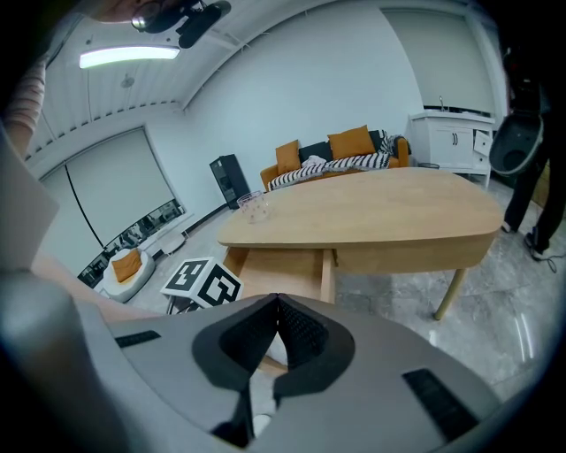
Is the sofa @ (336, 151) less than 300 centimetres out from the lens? yes
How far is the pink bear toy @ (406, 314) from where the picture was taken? The camera can't see the pink bear toy from here.
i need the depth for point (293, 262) ~37.1 centimetres
